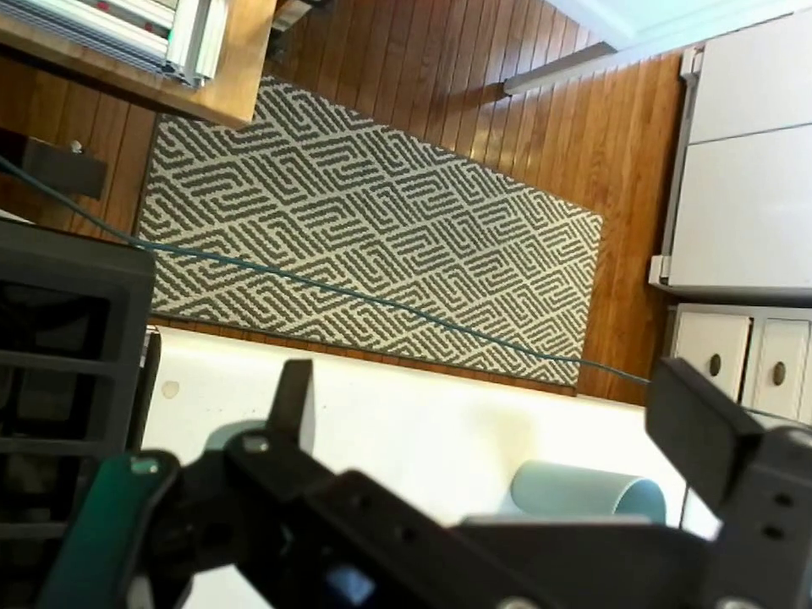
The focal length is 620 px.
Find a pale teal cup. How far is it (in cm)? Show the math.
Pixel: (573, 491)
Edge pixels: (509, 489), (663, 495)
Size in pixels = √((663 − 509)² + (495 − 489)²) = 154 px
Physical size ≈ 14.1 cm
Distance from the camera = focal length × physical size / size in pixels = 620 × 14.1 / 154 = 56.8 cm
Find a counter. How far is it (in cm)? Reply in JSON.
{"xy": [413, 441], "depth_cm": 56.3}
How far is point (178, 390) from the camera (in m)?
0.463
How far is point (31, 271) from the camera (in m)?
0.379
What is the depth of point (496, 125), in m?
2.031
